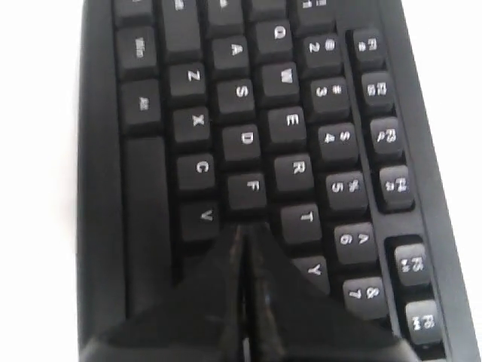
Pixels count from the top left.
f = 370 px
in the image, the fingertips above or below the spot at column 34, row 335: above
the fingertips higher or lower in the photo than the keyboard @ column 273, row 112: lower
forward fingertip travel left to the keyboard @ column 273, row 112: 4.9 cm
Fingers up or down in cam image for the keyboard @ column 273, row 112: up
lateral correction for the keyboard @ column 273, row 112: 1.3 cm right
